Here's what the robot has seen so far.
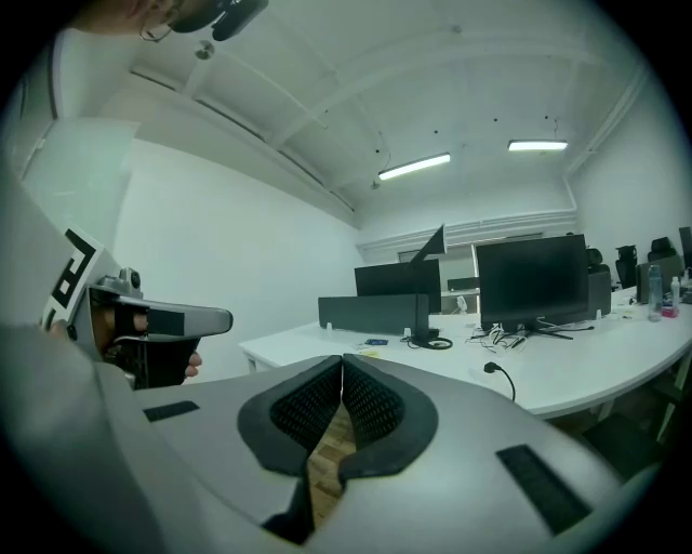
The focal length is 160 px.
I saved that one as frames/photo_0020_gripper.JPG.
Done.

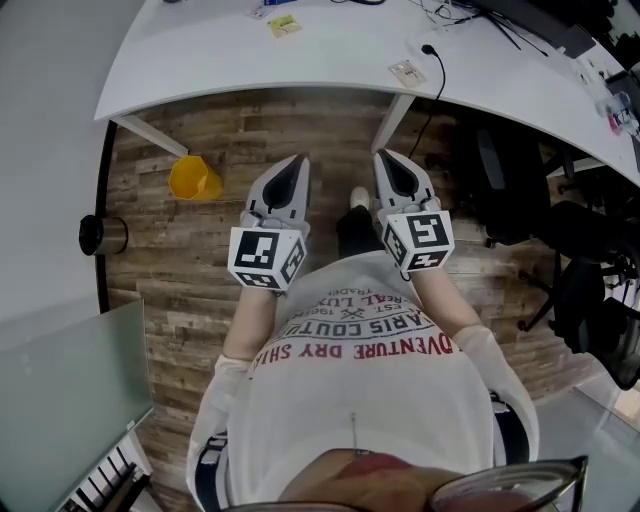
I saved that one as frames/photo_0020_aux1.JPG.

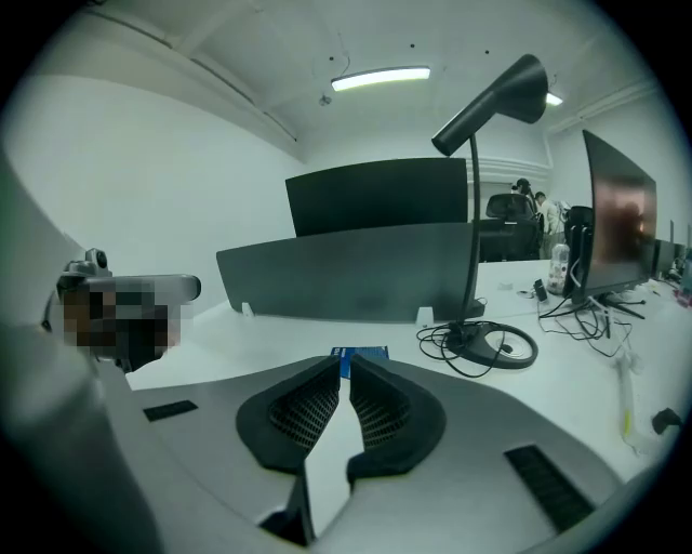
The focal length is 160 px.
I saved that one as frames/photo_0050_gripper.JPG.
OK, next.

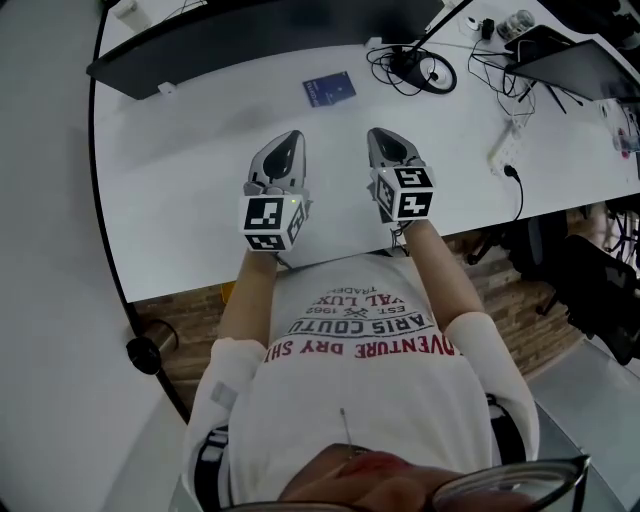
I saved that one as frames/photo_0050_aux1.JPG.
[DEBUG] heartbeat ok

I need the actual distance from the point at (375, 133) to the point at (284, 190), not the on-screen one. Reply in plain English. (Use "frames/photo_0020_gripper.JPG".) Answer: Approximately 6 feet.
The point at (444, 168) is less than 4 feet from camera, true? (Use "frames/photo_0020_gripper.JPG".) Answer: No.
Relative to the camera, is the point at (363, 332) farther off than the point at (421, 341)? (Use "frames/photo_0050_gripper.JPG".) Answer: Yes.
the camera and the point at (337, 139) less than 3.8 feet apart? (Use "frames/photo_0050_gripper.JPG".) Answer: No.
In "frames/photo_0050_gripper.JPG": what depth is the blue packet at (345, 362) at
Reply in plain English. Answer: 1 foot from the camera.
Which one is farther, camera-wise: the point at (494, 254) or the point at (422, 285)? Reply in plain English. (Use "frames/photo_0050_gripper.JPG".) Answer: The point at (494, 254) is the farther one.
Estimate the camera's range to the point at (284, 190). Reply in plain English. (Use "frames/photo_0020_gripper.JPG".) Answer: That's 8 feet.
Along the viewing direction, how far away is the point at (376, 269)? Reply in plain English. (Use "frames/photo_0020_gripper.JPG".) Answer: I'd say 4 feet.
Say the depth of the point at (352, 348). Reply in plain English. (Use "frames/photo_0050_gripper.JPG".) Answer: 1 foot from the camera.
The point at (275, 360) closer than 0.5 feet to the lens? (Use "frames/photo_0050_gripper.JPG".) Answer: No.
